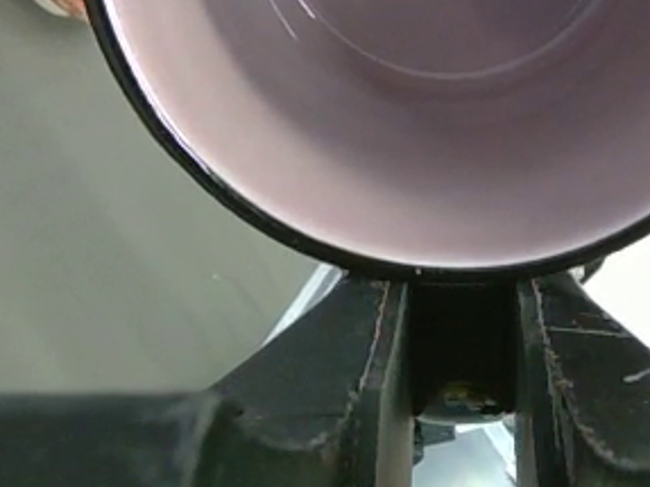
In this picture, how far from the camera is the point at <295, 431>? about 7.0 centimeters
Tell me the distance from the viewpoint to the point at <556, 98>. about 13.2 centimeters
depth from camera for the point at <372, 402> about 8.5 centimeters
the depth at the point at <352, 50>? about 14.2 centimeters
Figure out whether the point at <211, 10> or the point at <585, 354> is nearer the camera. the point at <585, 354>
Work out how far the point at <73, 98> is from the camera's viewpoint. about 60.2 centimeters
